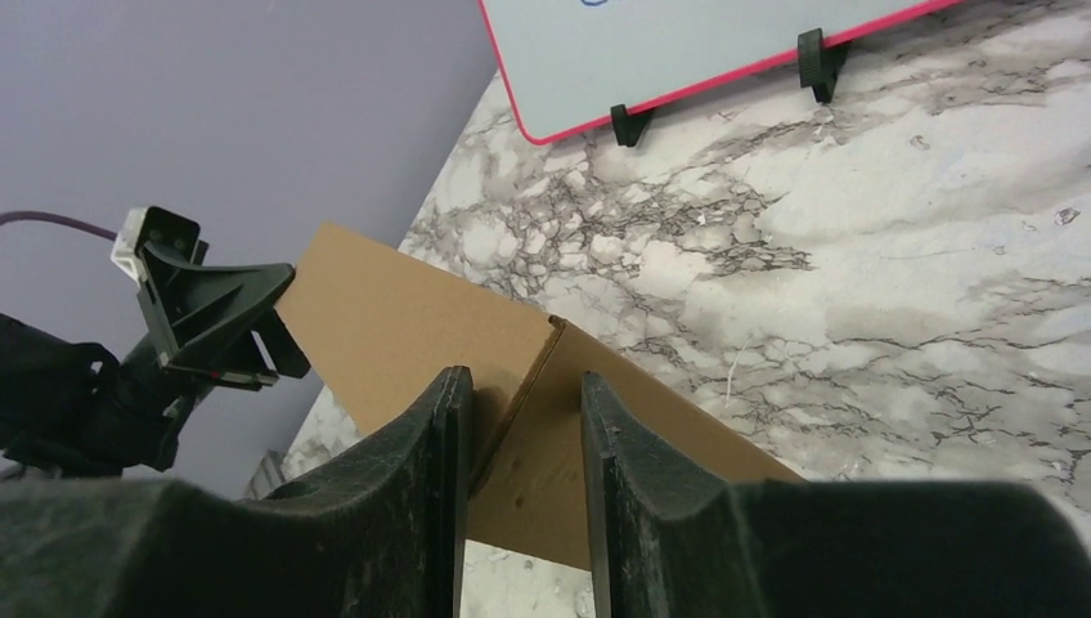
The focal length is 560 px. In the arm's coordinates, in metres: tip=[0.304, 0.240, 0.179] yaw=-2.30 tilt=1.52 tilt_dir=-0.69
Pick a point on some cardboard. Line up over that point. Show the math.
Cardboard: at (387, 321)
Where the gripper would land: (529, 383)
Gap right in the picture ≈ -0.067 m
Gap up in the picture ≈ 0.049 m
Picture right, in the arm's axes = (cos(yaw), sin(yaw)) = (cos(-2.30), sin(-2.30)) = (-0.666, -0.746)
Picture up, in the arm's axes = (-sin(yaw), cos(yaw)) = (0.746, -0.666)
Move = gap right × picture right + gap up × picture up = -0.067 × (-0.666, -0.746) + 0.049 × (0.746, -0.666) = (0.081, 0.017) m
Goal = tip + move = (0.304, 0.240) + (0.081, 0.017) = (0.385, 0.257) m
Length of the move = √(0.081² + 0.017²) = 0.083 m
Lined up before moving (within 0.02 m)? 0.083 ≥ 0.02, so no
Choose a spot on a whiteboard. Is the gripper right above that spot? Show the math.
Whiteboard: at (592, 54)
Where the gripper would land: (529, 383)
Gap right in the picture ≈ -0.040 m, after correcting for the viewing angle (in raw pixels, the point is right of the landing spot)
Gap up in the picture ≈ 0.356 m
Picture right, in the arm's axes = (cos(yaw), sin(yaw)) = (cos(-2.30), sin(-2.30)) = (-0.666, -0.746)
Picture up, in the arm's axes = (-sin(yaw), cos(yaw)) = (0.746, -0.666)
Move = gap right × picture right + gap up × picture up = -0.040 × (-0.666, -0.746) + 0.356 × (0.746, -0.666) = (0.292, -0.207) m
Goal = tip + move = (0.304, 0.240) + (0.292, -0.207) = (0.596, 0.033) m
Length of the move = √(0.292² + (-0.207)²) = 0.358 m
Lined up (within 0.02 m)? 0.358 ≥ 0.02, so no
